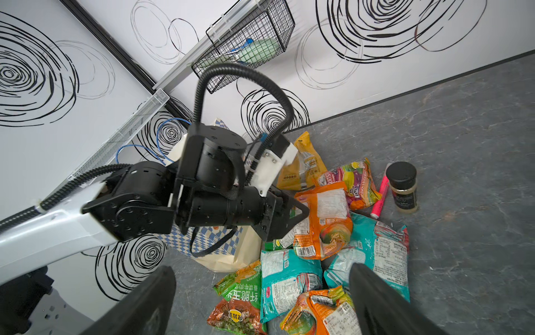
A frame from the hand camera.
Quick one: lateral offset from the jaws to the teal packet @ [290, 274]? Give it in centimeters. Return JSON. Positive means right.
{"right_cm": 6}
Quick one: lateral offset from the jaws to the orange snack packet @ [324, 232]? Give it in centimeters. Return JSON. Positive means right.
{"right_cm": 12}
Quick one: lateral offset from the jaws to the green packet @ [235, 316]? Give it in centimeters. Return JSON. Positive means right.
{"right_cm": -5}
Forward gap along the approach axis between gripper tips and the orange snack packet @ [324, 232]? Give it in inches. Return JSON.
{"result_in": 8}
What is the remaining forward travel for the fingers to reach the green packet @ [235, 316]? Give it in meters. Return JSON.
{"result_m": 0.15}
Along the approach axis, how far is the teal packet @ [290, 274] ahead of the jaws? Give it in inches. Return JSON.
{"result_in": 7}
